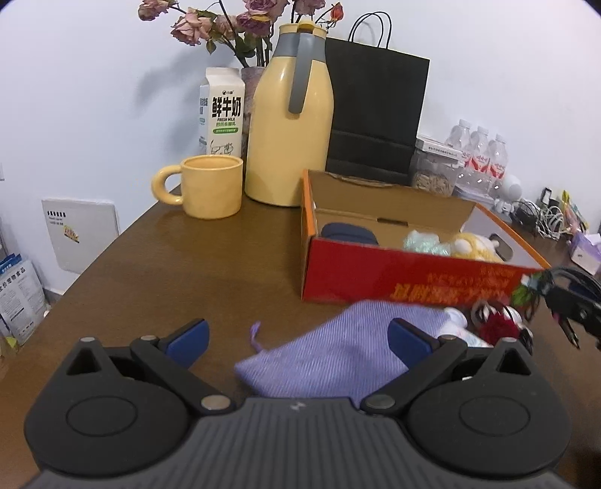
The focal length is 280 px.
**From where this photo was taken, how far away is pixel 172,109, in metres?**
Roughly 0.614 m

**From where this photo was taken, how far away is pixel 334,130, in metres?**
Roughly 0.538 m

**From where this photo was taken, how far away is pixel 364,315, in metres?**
Roughly 0.239 m

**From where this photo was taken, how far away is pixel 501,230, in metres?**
Roughly 0.371 m

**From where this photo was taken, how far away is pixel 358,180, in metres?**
Roughly 0.433 m

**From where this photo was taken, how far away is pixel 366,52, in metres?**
Roughly 0.452 m

